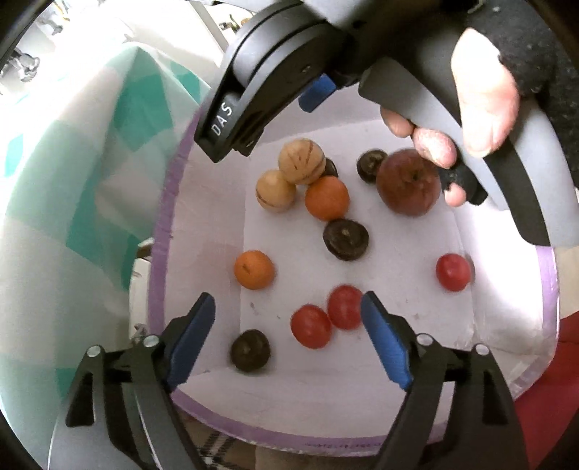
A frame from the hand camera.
[request] Identify whichever of the dark round fruit located at (250, 350) and the small orange lies farther from the camera.
[reply] The farther one is the small orange.
[request] Could a parallel gripper set to 3 cm close around the dark flattened fruit located at (346, 234)? (yes/no)
[reply] No
[request] Give me the range from the camera to the white box.
[reply] The white box sits about 19.3 cm away.
[request] Looking at this photo, is the large dark red apple or the dark flattened fruit located at (346, 234) farther from where the picture was taken?
[reply] The dark flattened fruit is the more distant one.
[request] How broad is the small orange?
[reply] Something like 4.1 cm.
